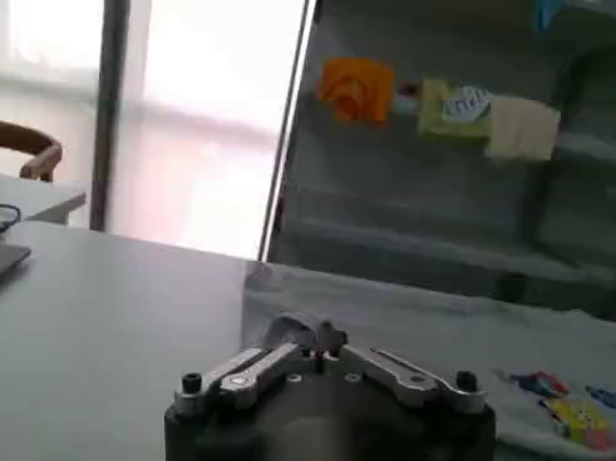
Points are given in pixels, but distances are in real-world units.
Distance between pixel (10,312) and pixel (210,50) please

Around 1.42 m

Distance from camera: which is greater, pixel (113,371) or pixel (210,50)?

Pixel (210,50)

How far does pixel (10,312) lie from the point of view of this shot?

Around 0.33 m

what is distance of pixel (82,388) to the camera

Around 0.27 m

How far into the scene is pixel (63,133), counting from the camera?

Around 1.60 m

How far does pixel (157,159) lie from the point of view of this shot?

Around 1.63 m

